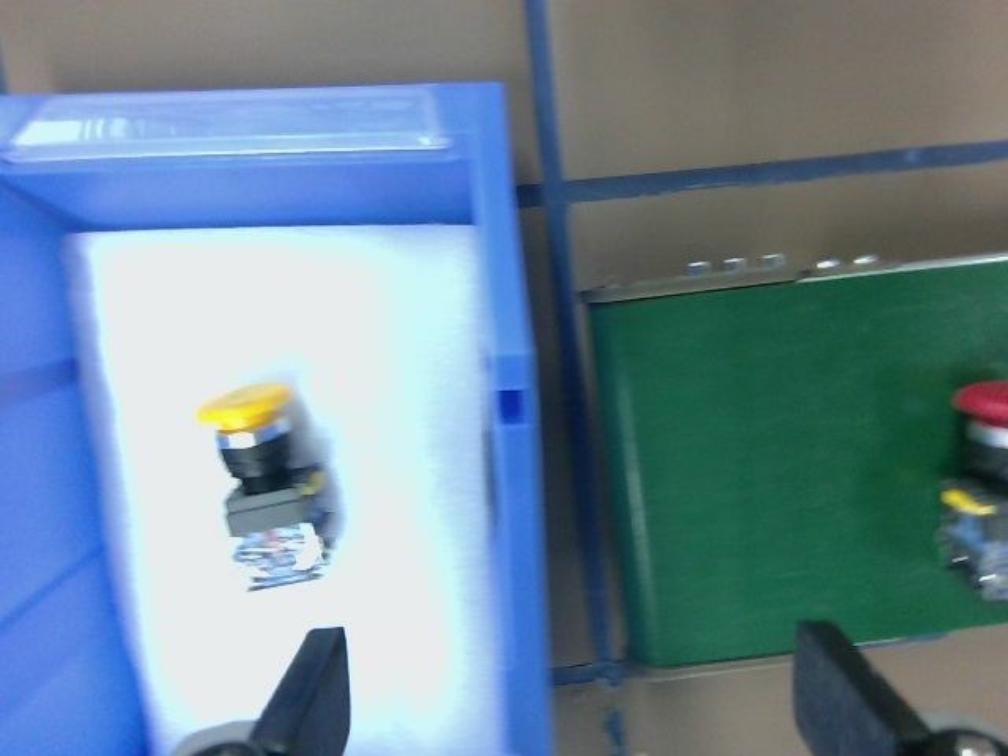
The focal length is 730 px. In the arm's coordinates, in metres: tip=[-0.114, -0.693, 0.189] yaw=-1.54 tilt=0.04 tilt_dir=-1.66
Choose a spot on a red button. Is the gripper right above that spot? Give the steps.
Red button: pixel (982, 400)
Spot straight below the gripper: (543, 551)
Error right in the picture ≈ 0.167 m
Error up in the picture ≈ 0.033 m
Picture right, in the arm's axes = (cos(yaw), sin(yaw)) = (cos(-1.54), sin(-1.54)) = (0.031, -1.000)
Picture up, in the arm's axes = (-sin(yaw), cos(yaw)) = (1.000, 0.031)
Move = error right × picture right + error up × picture up = 0.167 × (0.031, -1.000) + 0.033 × (1.000, 0.031) = (0.038, -0.166) m
Goal = tip + move = (-0.114, -0.693) + (0.038, -0.166) = (-0.076, -0.859) m
Distance to move = √(0.038² + (-0.166)²) = 0.170 m
Lined up (within 0.02 m)? 0.170 ≥ 0.02, so no
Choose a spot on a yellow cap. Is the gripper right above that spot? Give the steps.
Yellow cap: pixel (249, 408)
Spot straight below the gripper: (543, 551)
Error right in the picture ≈ -0.107 m
Error up in the picture ≈ 0.034 m
Picture right, in the arm's axes = (cos(yaw), sin(yaw)) = (cos(-1.54), sin(-1.54)) = (0.031, -1.000)
Picture up, in the arm's axes = (-sin(yaw), cos(yaw)) = (1.000, 0.031)
Move = error right × picture right + error up × picture up = -0.107 × (0.031, -1.000) + 0.034 × (1.000, 0.031) = (0.031, 0.108) m
Goal = tip + move = (-0.114, -0.693) + (0.031, 0.108) = (-0.083, -0.585) m
Distance to move = √(0.031² + 0.108²) = 0.112 m
Lined up (within 0.02 m)? 0.112 ≥ 0.02, so no
